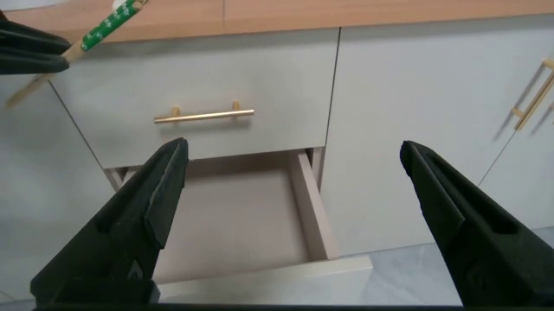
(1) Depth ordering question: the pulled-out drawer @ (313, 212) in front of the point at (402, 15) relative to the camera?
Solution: Nope
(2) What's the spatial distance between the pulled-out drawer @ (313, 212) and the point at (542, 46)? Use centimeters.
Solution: 42.6 cm
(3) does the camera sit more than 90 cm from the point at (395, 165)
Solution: Nope
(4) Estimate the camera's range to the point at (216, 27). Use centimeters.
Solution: 32.9 cm
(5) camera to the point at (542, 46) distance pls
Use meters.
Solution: 0.418 m
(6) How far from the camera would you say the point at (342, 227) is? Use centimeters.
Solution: 70.2 cm
